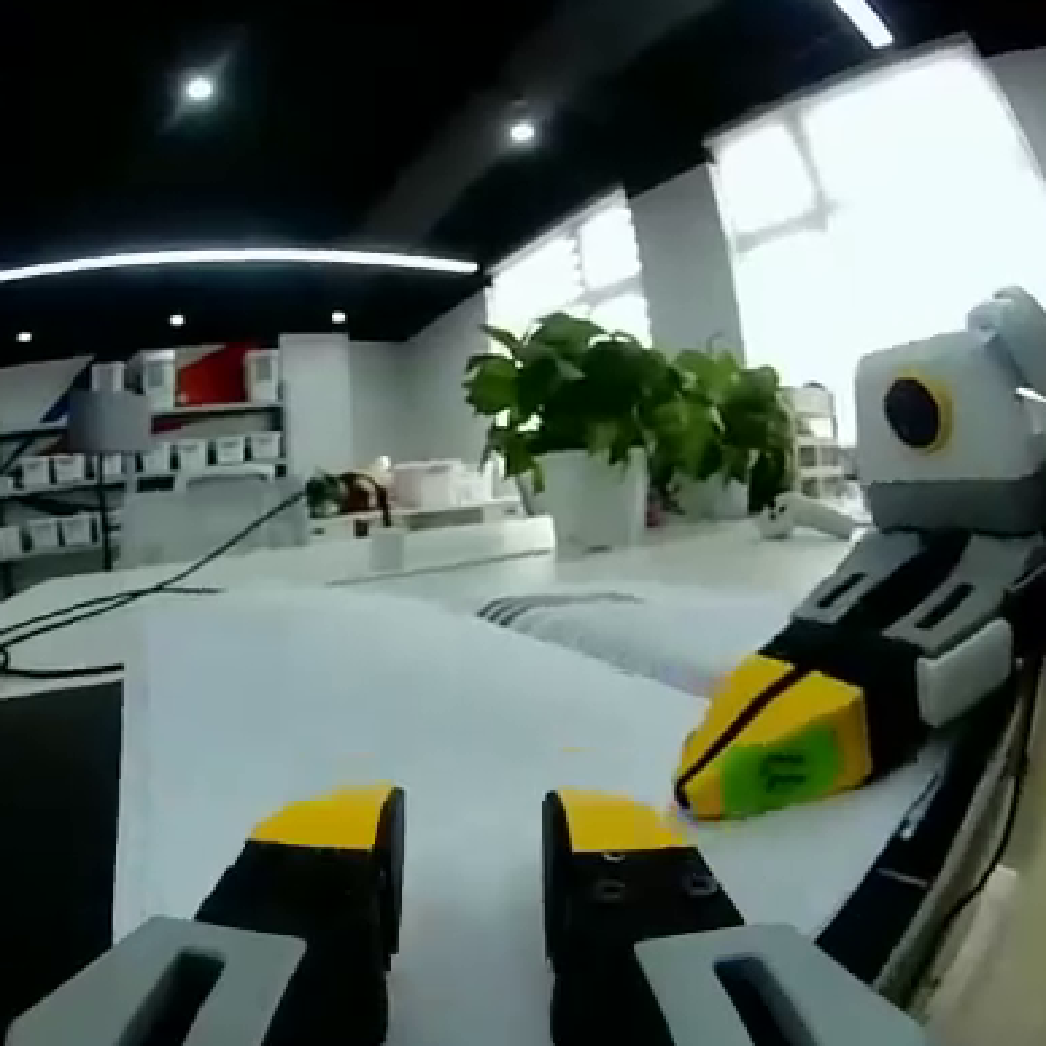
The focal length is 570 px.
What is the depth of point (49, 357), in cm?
435.9
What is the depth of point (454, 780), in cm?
15.6
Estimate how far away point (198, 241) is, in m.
3.383
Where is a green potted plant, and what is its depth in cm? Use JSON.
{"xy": [572, 392], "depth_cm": 70.3}
